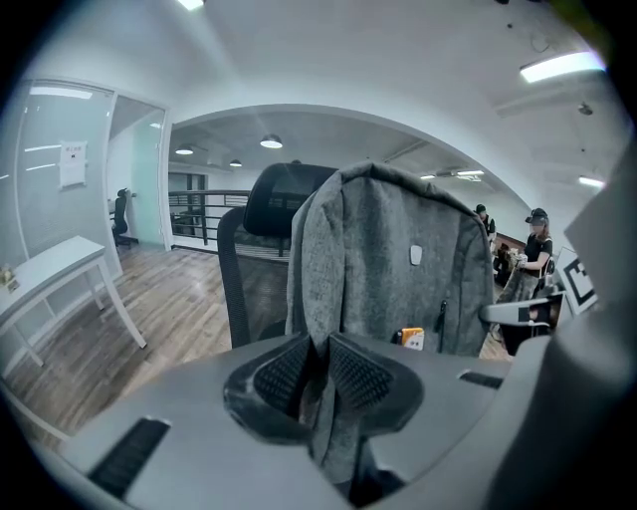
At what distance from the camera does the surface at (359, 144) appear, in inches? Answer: Roughly 161.4 inches.
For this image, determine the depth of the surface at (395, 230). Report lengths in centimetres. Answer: Roughly 15.3 centimetres.
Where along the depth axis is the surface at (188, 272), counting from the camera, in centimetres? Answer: Roughly 158.4 centimetres.
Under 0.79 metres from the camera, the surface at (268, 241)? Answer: Yes.
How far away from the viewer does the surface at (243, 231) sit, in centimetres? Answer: Roughly 33.6 centimetres.
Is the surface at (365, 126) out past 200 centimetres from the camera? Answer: Yes.
